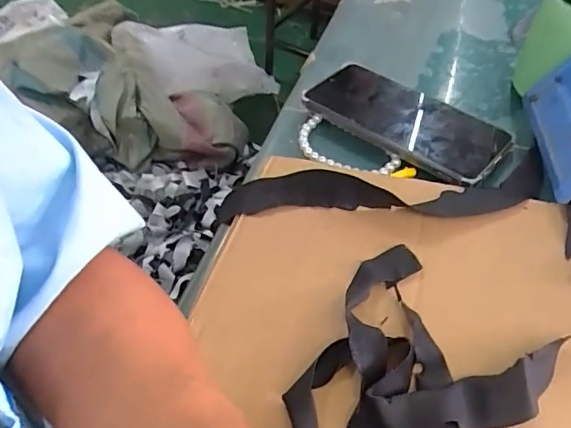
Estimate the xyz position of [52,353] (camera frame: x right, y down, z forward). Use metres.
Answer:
(-0.101, 0.062, 0.222)

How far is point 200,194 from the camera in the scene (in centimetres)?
129.3

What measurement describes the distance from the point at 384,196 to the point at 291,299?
94 millimetres

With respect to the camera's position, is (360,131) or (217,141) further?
(217,141)

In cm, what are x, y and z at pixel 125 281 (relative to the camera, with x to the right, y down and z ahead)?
(-7.9, 3.4, 25.2)

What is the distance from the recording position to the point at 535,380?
0.789ft

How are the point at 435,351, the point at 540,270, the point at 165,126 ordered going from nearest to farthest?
the point at 435,351, the point at 540,270, the point at 165,126

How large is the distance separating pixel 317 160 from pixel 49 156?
20.0 centimetres

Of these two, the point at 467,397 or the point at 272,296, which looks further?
the point at 272,296

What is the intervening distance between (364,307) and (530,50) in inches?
11.83

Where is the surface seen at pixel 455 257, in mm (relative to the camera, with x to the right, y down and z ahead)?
(109, 27, 307)

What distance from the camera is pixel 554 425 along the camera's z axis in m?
0.238

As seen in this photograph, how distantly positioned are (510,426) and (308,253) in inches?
6.15

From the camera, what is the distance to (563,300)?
0.281m

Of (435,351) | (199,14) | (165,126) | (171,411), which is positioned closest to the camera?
(171,411)

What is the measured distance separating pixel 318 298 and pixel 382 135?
15.0 centimetres

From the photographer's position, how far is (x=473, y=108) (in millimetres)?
421

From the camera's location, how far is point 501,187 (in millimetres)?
355

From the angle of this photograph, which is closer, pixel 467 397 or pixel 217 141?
pixel 467 397

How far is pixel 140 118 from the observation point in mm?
1325

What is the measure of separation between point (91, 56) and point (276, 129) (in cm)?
107.5

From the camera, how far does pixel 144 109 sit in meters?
1.312

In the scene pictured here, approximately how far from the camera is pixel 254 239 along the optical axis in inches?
13.42
